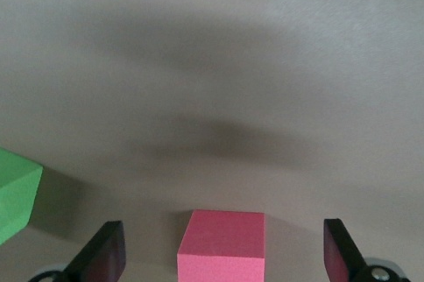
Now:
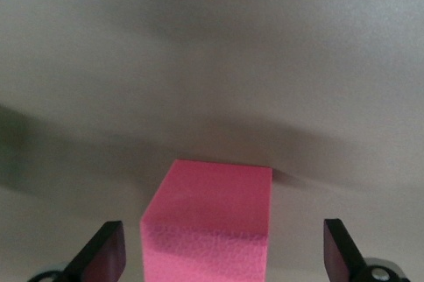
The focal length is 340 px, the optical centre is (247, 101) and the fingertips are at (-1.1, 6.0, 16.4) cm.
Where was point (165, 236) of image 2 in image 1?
[193, 265]
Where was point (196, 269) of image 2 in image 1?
out of view
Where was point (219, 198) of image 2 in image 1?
[229, 236]
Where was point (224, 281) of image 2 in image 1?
out of view
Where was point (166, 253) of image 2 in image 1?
[194, 277]
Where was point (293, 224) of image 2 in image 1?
[283, 256]
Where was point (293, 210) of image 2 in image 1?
[282, 245]
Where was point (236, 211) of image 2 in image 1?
[242, 244]
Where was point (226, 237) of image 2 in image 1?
[236, 262]
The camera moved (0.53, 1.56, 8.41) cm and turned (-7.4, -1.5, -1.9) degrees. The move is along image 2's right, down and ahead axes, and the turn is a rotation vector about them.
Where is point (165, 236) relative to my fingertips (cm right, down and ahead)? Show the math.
Same point in image 1: (193, 265)
Lens distortion: small
Without the rotation = (193, 265) rotated by (7.4, 1.5, 1.9) degrees = (200, 212)
Parallax in x = 200 - 165 = 35 px
Pixels from centre = 200 - 247 = -47 px
Depth = (focal length * move right - pixels from centre * move ahead) / parallax = (340 * 0.53 - (-47) * 8.41) / 35 = (180.2 - (-395.27)) / 35 = 575.47 / 35 = 16.4 cm
Right of the camera = (x - centre x) * depth / focal length = (165 - 247) * 16.4 / 340 = -4.0 cm
Down from the camera = (y - centre y) * depth / focal length = (236 - 101) * 16.4 / 340 = 6.5 cm
Offset = (right, down, depth) - fingertips = (-4.0, 6.5, 16.4) - (-1.1, 6.0, 16.4) = (-2.9, 0.5, 0.0) cm
Is that point where the fingertips would close? maybe
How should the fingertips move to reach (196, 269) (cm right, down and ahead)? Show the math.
Same point in image 1: out of view, so can't triangulate
Estimated depth ≈ 16.2 cm
Right of the camera = (x - centre x) * depth / focal length = (196 - 247) * 16.2 / 340 = -2.4 cm
Down from the camera = (y - centre y) * depth / focal length = (269 - 101) * 16.2 / 340 = 8.0 cm
Offset = (right, down, depth) - fingertips = (-2.4, 8.0, 16.2) - (-1.1, 6.0, 16.4) = (-1.3, 2.0, -0.2) cm
Is that point where the fingertips would close? no
